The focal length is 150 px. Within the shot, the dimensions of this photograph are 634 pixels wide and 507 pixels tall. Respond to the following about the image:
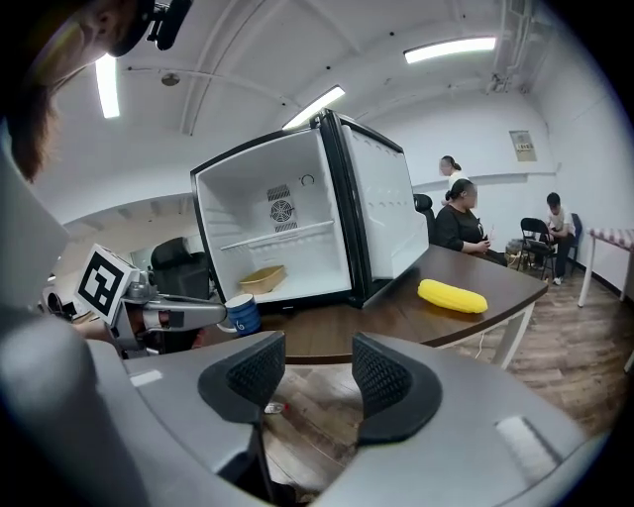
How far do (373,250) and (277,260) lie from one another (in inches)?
15.87

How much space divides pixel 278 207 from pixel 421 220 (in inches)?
21.53

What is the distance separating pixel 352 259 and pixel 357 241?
48 mm

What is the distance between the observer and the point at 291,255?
596 mm

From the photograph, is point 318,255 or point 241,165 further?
point 318,255

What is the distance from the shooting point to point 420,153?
2220 mm

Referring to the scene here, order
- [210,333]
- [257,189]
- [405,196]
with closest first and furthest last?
[210,333] → [405,196] → [257,189]

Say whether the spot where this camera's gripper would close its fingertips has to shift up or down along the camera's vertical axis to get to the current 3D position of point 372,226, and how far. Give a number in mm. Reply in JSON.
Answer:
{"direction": "up", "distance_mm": 117}

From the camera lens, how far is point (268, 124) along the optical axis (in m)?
2.435

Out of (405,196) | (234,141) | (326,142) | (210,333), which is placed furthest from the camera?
(234,141)

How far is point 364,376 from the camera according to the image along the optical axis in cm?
8.9

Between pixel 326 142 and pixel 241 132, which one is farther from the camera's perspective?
pixel 241 132

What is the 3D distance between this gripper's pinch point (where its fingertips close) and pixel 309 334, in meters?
0.235

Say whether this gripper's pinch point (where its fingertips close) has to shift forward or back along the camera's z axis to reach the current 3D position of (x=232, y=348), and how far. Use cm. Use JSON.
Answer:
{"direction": "back", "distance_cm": 3.9}

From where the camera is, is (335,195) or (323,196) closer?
(335,195)

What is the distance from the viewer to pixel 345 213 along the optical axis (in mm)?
318

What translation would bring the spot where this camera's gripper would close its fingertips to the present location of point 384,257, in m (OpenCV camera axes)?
(0.156, -0.047, 0.209)

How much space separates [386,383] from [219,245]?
515mm

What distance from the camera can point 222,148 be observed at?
2.385 metres

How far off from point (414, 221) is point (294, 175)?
0.486m

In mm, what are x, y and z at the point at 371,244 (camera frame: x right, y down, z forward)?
(123, -25, 326)

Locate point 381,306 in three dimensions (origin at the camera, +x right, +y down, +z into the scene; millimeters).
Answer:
(163, 130, 351)

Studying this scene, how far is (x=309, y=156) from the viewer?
43.6cm

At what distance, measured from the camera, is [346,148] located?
28.5cm

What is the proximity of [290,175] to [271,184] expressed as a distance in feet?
0.272

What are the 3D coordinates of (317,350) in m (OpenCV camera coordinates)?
(0.000, 0.181, 0.259)

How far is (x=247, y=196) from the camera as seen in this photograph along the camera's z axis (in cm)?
55.7
